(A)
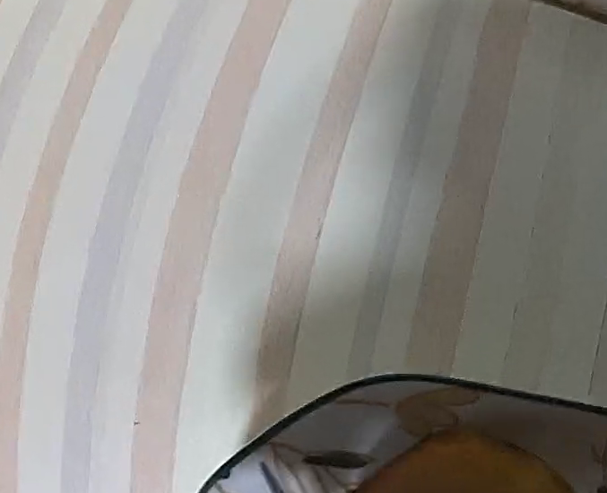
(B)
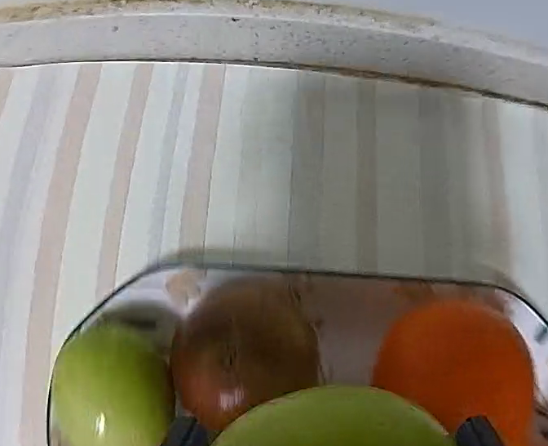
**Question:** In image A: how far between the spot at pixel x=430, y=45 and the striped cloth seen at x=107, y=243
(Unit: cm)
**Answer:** 12.2 centimeters

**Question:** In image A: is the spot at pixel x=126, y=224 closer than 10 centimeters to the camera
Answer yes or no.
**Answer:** no

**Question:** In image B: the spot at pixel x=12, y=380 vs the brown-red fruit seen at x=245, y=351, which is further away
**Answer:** the spot at pixel x=12, y=380

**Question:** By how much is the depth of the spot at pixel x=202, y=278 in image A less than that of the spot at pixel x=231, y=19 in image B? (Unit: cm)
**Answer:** 10.1 centimeters

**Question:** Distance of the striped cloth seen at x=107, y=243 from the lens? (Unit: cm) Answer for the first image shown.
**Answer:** 17.8 centimeters

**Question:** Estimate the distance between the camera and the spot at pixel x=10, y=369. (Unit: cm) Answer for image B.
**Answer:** 23.4 centimeters

